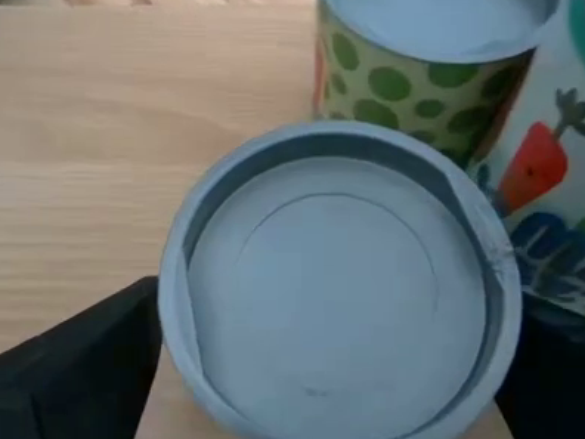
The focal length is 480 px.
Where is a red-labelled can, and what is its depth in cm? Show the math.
Position in the image: (340, 297)
Edge pixels: (158, 294), (522, 294)
Apparent size = 522 - 158 = 364 px
Actual size: about 6.4 cm
Depth = focal length * actual size / apparent size = 480 * 6.4 / 364 = 8.4 cm
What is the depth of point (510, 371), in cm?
8.9
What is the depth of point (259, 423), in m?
0.08
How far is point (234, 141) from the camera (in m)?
0.17
